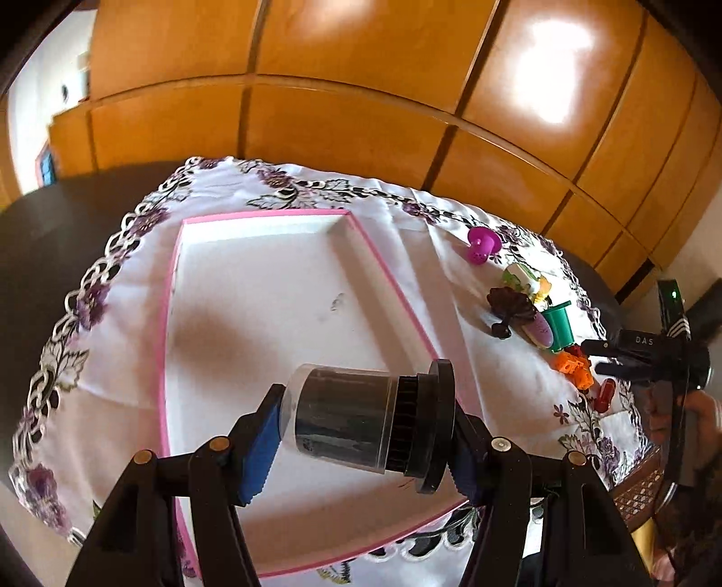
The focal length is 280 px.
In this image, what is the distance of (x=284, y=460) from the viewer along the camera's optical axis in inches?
6.09

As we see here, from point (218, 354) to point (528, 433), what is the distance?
11.12 inches

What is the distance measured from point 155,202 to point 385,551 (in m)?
0.455

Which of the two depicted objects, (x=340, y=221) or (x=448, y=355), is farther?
(x=340, y=221)

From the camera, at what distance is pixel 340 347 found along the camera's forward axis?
0.219 meters

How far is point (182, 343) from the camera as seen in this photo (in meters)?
0.182

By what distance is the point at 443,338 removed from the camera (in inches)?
10.25

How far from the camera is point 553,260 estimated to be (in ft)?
1.615

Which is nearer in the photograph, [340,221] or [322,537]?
[322,537]

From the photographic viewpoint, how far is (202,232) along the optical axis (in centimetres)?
24.6

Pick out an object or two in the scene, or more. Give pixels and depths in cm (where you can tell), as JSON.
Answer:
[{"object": "tray", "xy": [253, 289], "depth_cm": 23.1}, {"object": "flowered cloth", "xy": [118, 325]}, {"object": "dark jar", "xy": [342, 420], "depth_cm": 9.1}]

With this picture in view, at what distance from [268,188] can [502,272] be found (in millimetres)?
369

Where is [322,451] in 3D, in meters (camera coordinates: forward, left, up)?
(0.092, 0.013, -0.050)

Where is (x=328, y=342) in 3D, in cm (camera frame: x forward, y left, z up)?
(21.9, 2.4, -2.1)

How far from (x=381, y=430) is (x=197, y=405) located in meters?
0.139

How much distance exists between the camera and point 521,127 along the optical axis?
40.3 centimetres

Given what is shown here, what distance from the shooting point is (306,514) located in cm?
13.6

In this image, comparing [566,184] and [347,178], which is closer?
[347,178]
